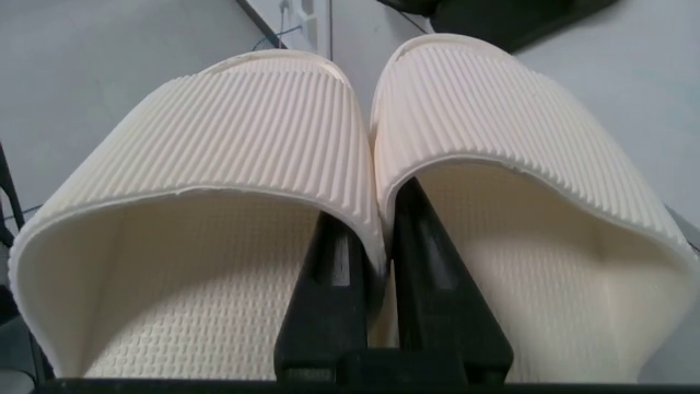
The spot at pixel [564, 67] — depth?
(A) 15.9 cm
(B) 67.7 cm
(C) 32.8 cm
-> C
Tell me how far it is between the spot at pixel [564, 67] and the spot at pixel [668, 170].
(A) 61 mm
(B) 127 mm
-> B
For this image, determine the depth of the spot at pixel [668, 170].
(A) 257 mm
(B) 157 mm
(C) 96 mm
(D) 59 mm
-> A
